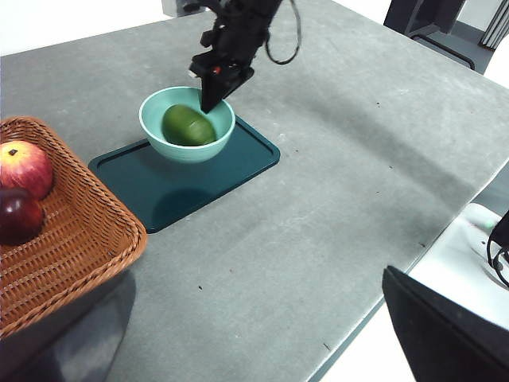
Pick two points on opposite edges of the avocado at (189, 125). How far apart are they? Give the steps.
Physical size ~ 7.2 cm
Opposite edges: (161, 125), (212, 125)
Size in the image = 212 - 161 = 51 px
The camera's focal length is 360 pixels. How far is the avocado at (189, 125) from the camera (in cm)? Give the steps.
Distance = focal length * physical size / size in the image = 360 * 7.2 / 51 = 50.8 cm
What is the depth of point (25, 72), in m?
0.670
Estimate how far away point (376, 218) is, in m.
0.544
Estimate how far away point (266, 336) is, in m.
0.402
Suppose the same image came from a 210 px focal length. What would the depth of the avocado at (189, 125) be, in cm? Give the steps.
Distance = focal length * physical size / size in the image = 210 * 7.2 / 51 = 29.6 cm
